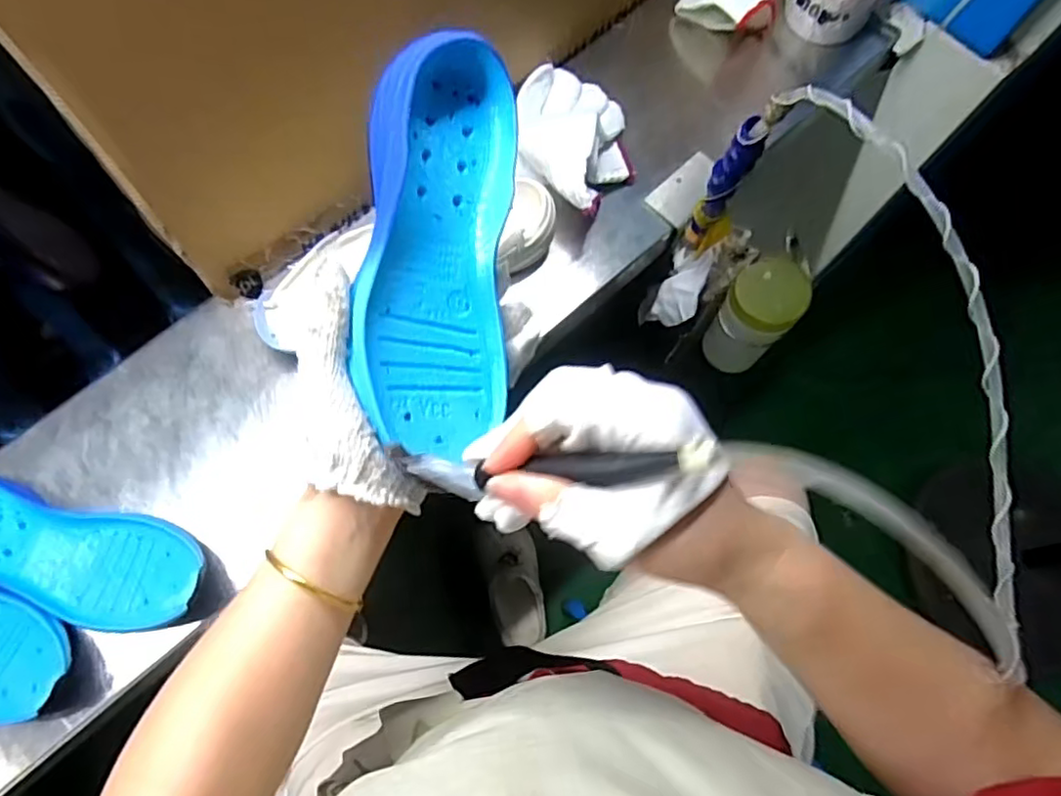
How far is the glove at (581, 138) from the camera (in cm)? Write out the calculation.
Edge pixels: (573, 74), (574, 207)
Real span ≈ 13.2 cm
Span in pixels = √((574 − 573)² + (207 − 74)²) = 133 px
Focal length ≈ 630 px
Depth = focal length × real span / span in pixels = 630 × 13.2 / 133 = 62.5 cm
